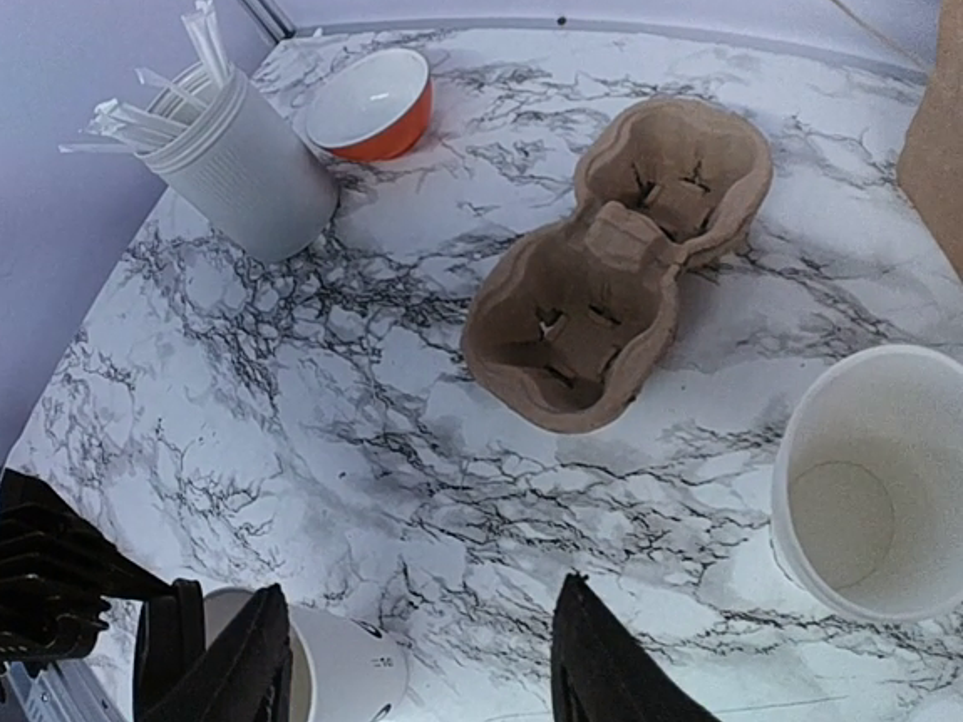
The lidless white cup located at column 868, row 476 closer than 50 centimeters to the fingertips? Answer: yes
